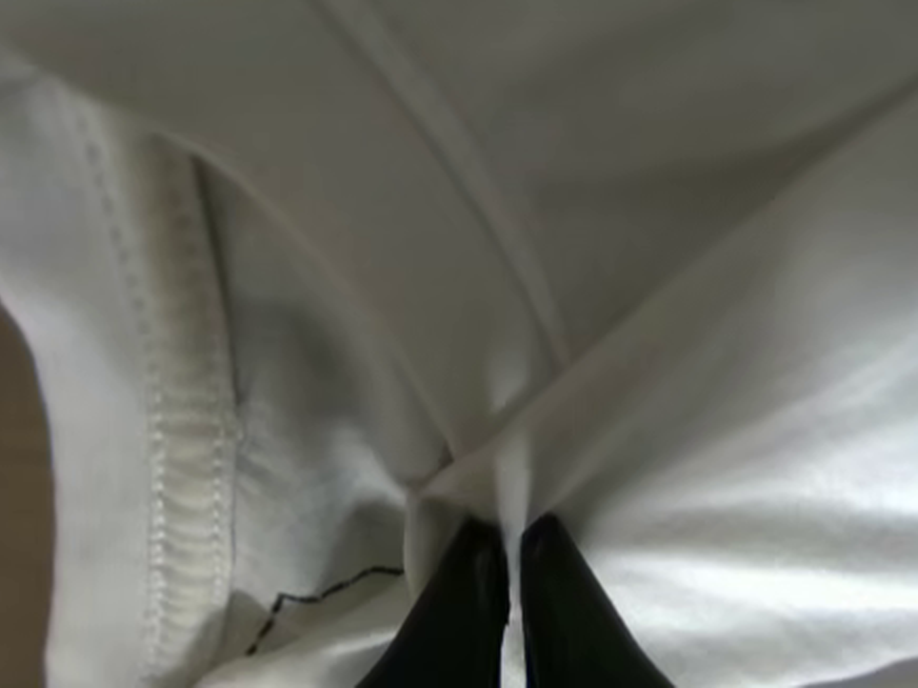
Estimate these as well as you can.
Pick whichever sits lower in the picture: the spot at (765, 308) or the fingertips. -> The fingertips.
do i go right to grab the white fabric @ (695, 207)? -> Yes.
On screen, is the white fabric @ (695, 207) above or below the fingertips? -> Above.
